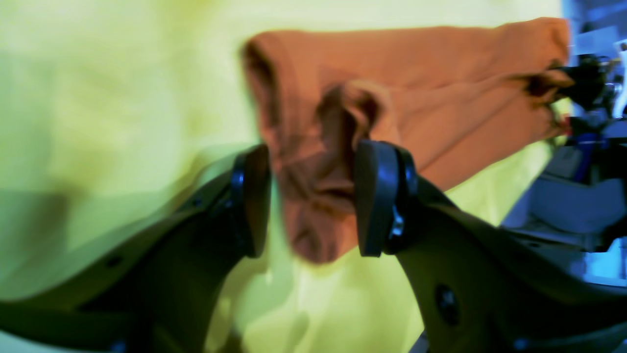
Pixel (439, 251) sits 2.9 inches from the camera.
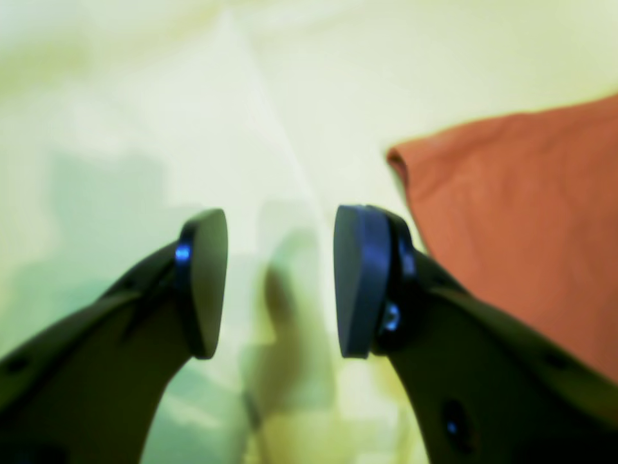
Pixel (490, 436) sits 2.5 inches from the camera.
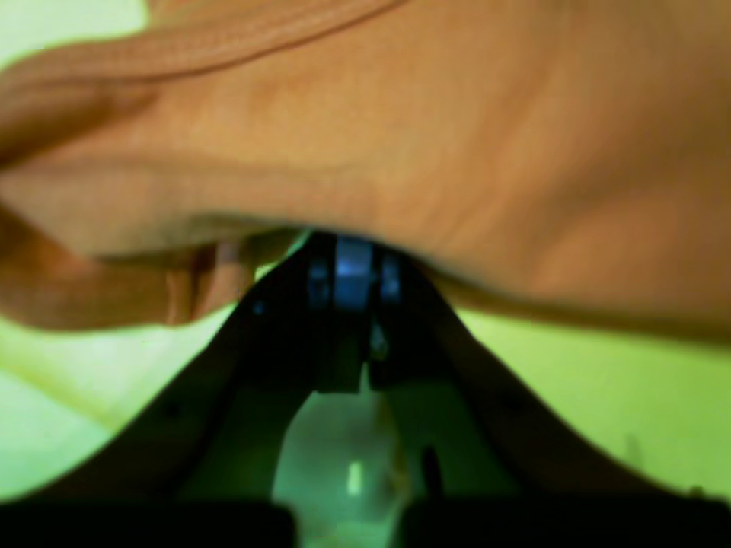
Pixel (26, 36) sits 4.8 inches from the camera.
